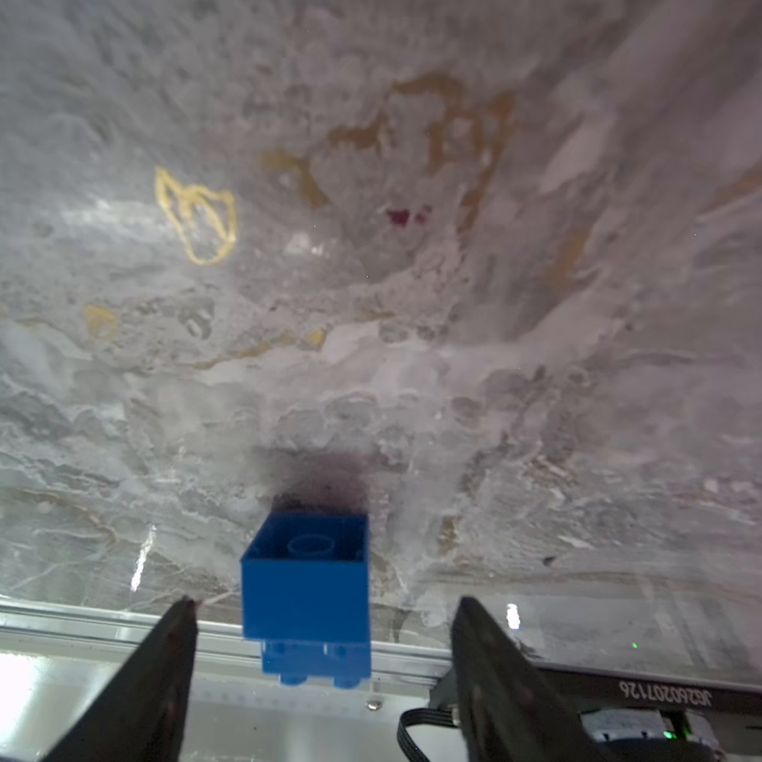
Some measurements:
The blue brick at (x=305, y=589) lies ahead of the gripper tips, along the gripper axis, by 1.1 cm.
